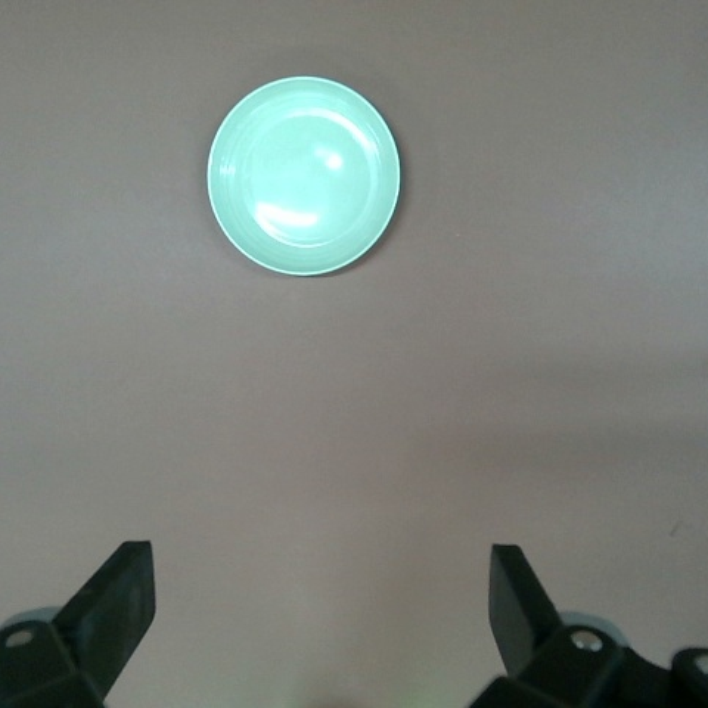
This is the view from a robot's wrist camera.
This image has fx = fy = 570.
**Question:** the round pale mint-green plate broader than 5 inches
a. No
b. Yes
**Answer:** b

